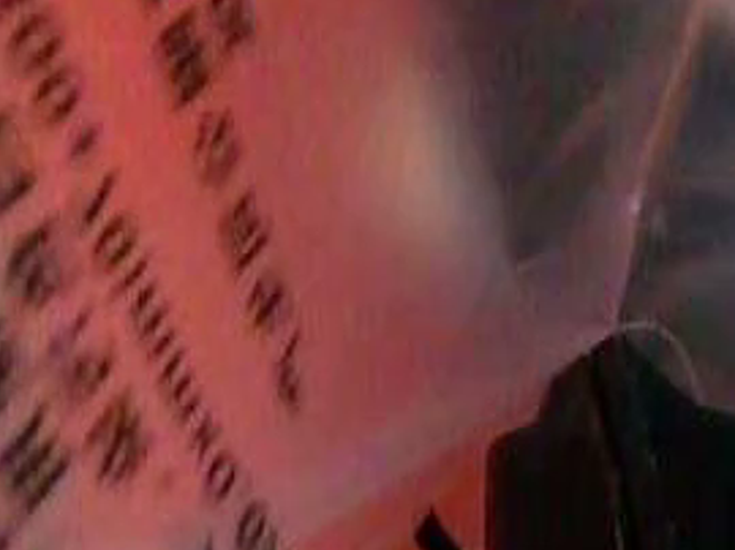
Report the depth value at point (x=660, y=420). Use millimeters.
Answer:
Around 115 millimeters
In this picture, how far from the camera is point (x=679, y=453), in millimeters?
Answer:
Around 109 millimeters
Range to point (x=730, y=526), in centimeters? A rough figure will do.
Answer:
Around 10 centimeters
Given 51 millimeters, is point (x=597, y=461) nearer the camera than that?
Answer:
No
